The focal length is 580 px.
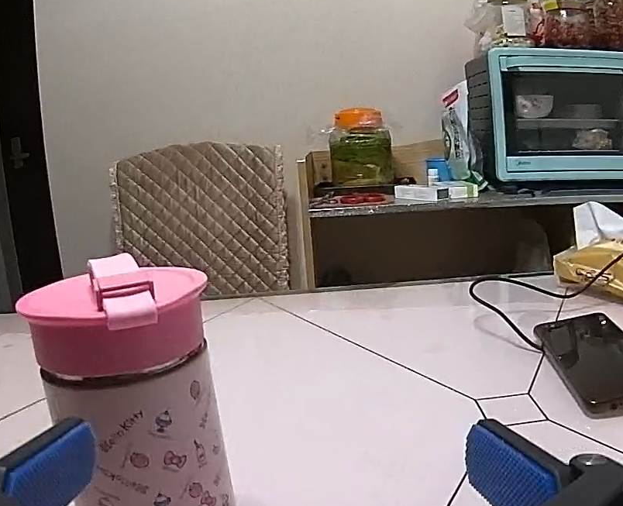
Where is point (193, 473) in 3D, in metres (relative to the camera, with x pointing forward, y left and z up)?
(0.246, 0.053, -0.100)

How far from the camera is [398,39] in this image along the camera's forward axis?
138.6cm

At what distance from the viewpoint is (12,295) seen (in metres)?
3.03

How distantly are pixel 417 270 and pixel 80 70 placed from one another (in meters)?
1.04

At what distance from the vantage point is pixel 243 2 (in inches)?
54.58

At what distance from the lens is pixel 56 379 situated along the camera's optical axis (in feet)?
0.75

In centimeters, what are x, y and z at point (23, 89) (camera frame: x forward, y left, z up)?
(289.6, 161.2, 95.2)

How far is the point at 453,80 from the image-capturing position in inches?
54.95

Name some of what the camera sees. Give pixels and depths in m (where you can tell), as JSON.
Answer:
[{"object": "wooden shelf", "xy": [494, 212]}, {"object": "pale table", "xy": [355, 387], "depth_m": 0.452}, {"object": "dark phone", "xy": [599, 363], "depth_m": 0.409}, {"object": "teal toaster oven", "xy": [572, 119], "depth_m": 1.165}]

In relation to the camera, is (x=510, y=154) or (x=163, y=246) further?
(x=163, y=246)

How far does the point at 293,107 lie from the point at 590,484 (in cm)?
141.8

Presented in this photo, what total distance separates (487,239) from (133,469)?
1.24 metres

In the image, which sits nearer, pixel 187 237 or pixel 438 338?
pixel 438 338

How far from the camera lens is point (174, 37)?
141.2cm

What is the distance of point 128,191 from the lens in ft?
4.38

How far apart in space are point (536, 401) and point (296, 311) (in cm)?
32.4

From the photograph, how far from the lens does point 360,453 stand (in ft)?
1.16

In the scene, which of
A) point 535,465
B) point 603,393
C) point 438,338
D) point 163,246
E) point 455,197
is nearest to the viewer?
point 535,465
